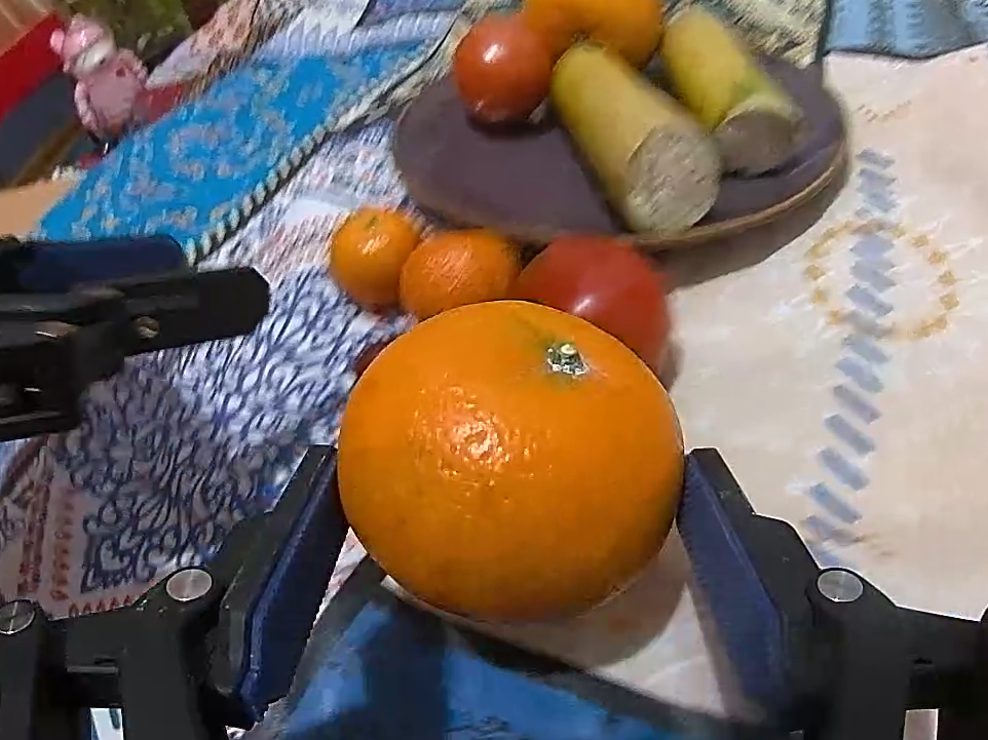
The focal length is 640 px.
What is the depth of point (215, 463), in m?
0.18
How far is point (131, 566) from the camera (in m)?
0.15
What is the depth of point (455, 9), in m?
0.42
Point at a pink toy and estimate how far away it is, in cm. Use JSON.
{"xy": [107, 77], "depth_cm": 81.6}
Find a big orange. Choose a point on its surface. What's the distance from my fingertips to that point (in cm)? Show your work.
Where the fingertips would meet: pixel (514, 481), depth ≈ 12.9 cm
Big orange: pixel (506, 442), depth ≈ 9.7 cm
Forward = object depth − fingertip depth = 9.7 − 12.9 = -3.2 cm
Right of the fingertips ≈ -0.1 cm
Down from the fingertips ≈ -1.5 cm
Total distance = √(forward² + right² + down²) = √((-3.2)² + (-0.1)² + (-1.5)²) = 3.5 cm
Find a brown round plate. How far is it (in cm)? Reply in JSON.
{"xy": [524, 183], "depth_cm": 24.7}
